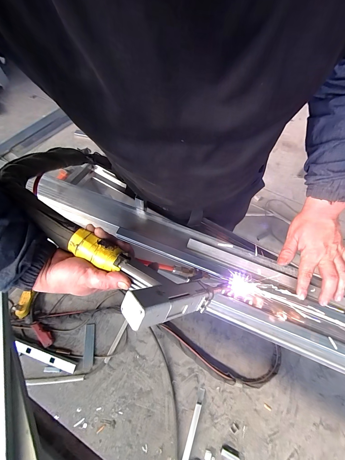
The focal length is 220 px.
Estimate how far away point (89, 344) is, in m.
1.148
